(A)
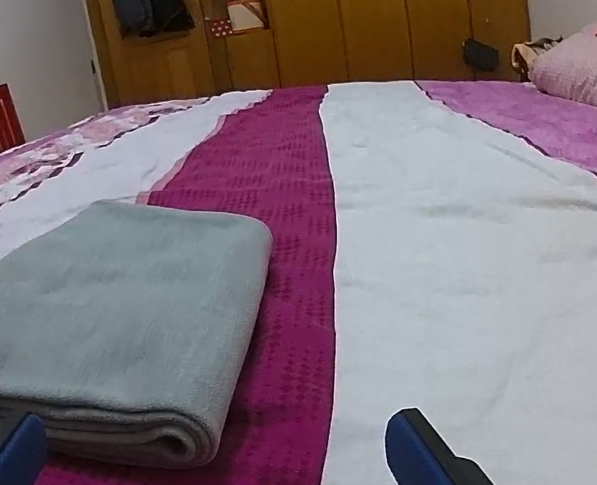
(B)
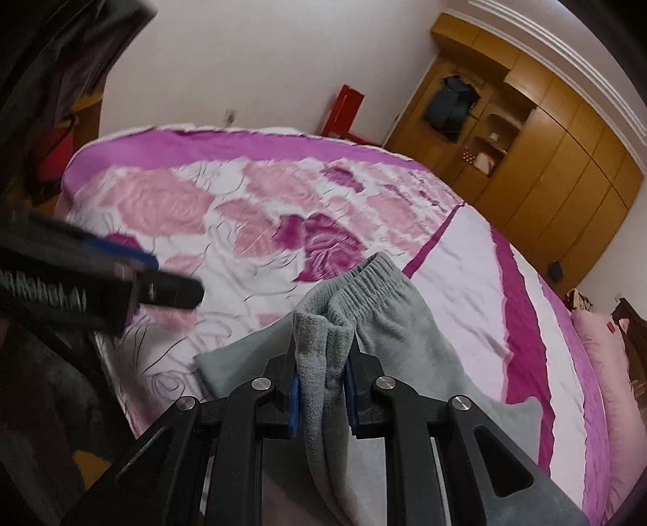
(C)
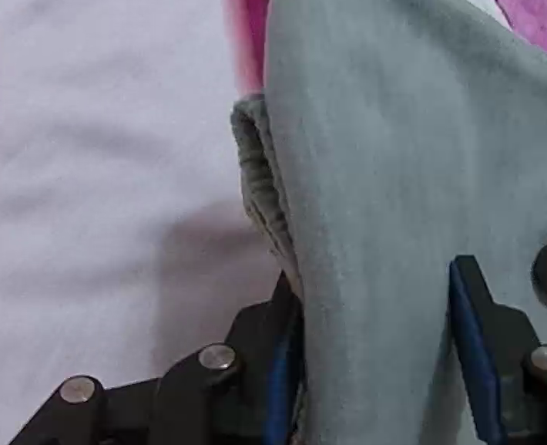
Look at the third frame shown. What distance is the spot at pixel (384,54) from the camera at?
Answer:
The spot at pixel (384,54) appears at a camera distance of 4.4 inches.
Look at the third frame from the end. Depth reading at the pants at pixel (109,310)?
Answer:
Relative to the camera, the pants at pixel (109,310) sit at a depth of 7.5 inches.
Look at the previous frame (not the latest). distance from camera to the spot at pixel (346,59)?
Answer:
The camera is separated from the spot at pixel (346,59) by 61.4 inches.
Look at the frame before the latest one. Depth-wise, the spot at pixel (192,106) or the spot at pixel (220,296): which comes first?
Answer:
Of the spot at pixel (192,106) and the spot at pixel (220,296), the lower depth value goes to the spot at pixel (220,296).
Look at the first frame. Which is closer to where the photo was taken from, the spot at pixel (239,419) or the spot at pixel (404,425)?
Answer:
Of the spot at pixel (239,419) and the spot at pixel (404,425), the camera is closer to the spot at pixel (404,425).
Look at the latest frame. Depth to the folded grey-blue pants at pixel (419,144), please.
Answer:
The z-distance from the camera to the folded grey-blue pants at pixel (419,144) is 4.6 inches.
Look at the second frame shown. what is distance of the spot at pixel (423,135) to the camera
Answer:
The range from the camera to the spot at pixel (423,135) is 116.4 inches.
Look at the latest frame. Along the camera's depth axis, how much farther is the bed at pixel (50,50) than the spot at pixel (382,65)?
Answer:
Depth-wise, the bed at pixel (50,50) exceeds the spot at pixel (382,65) by 4.9 inches.
